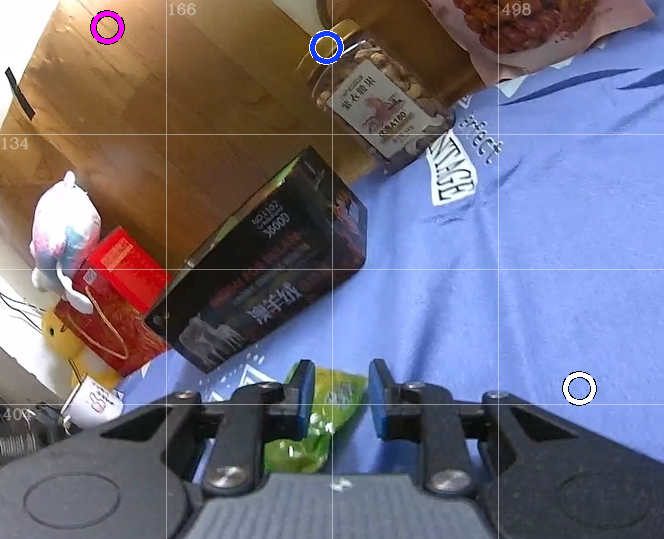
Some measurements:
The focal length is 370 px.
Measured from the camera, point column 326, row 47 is three hundred twenty-four millimetres away.
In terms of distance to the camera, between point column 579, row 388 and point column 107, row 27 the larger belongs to point column 107, row 27.
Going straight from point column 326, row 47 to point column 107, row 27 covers three hundred thirty-one millimetres.
